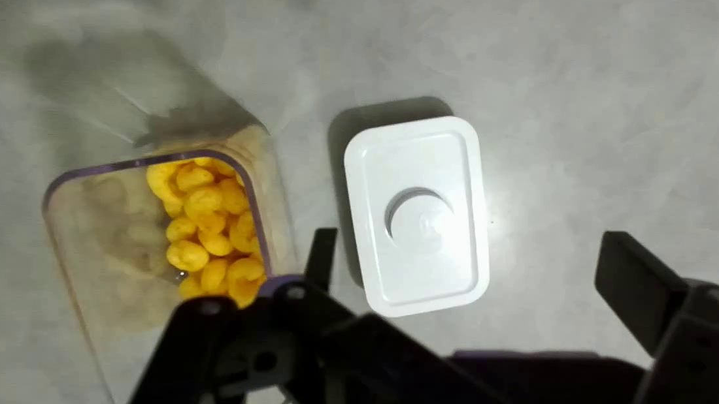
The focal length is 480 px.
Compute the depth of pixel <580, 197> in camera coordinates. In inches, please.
16.2 inches.
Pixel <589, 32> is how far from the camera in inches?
14.5 inches.
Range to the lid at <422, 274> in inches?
16.8 inches.
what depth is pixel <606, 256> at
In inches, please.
5.9 inches.
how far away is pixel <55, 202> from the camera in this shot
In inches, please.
9.4 inches.
